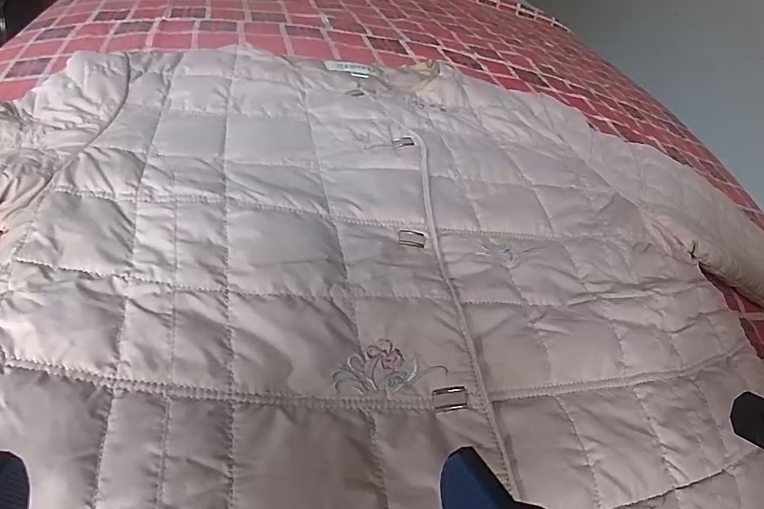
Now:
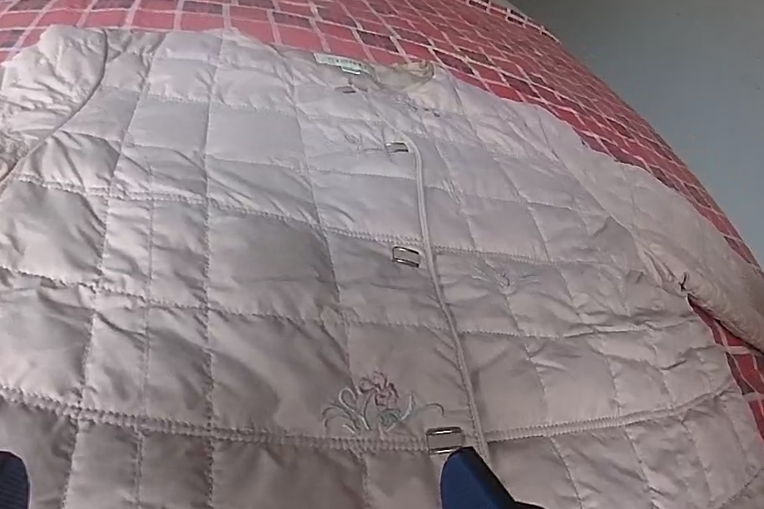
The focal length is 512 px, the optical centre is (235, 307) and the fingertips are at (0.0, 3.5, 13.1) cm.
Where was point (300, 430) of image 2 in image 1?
[312, 392]
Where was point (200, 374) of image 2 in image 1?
[222, 347]
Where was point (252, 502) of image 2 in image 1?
[268, 454]
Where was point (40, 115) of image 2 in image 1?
[71, 133]
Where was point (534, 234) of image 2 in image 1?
[539, 213]
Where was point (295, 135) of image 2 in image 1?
[306, 137]
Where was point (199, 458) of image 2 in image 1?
[220, 417]
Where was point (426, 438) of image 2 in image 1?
[432, 398]
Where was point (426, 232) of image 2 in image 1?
[431, 216]
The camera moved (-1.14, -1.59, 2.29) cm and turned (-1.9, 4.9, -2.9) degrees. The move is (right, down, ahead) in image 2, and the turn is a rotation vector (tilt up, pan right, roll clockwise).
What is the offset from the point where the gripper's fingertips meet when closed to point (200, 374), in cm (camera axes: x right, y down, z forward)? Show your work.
Match in image 1: (222, 347)
Lens distortion: small
Without the rotation = (222, 347) rotated by (1.9, -4.9, 2.9) degrees = (176, 328)
Shift in y = 328 - 374 = -46 px
Pixels from centre = 328 - 307 = 21 px
Depth = (focal length * move down - pixels from centre * move ahead) / shift = (512 * (-1.59) - 21 * 2.29) / (-46) = (-814.08 - 48.09) / (-46) = -862.17 / (-46) = 18.7 cm
Right of the camera = (x - centre x) * depth / focal length = (200 - 235) * 18.7 / 512 = -1.3 cm
Down from the camera = (y - centre y) * depth / focal length = (374 - 307) * 18.7 / 512 = 2.4 cm
From the fingertips = (right, down, depth) - fingertips = (-1.3, 2.4, 18.7) - (0.0, 3.5, 13.1) = (-1.3, -1.1, 5.6) cm
Is that point where the fingertips would close? no
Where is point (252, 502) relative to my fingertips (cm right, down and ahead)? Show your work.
Match in image 1: (268, 454)
Lens distortion: too large to triangulate
Depth by eye: about 15.4 cm
Right of the camera: about 0.5 cm
Down from the camera: about 6.2 cm
From the fingertips = (right, down, depth) - fingertips = (0.5, 6.2, 15.4) - (0.0, 3.5, 13.1) = (0.5, 2.7, 2.3) cm
Is that point where the fingertips would close? no
